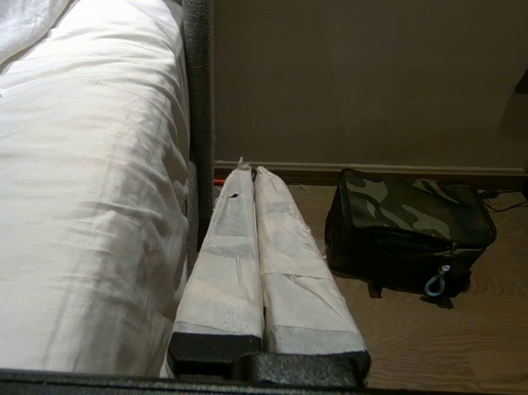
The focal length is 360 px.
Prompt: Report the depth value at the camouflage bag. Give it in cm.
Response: It's 74.9 cm away.

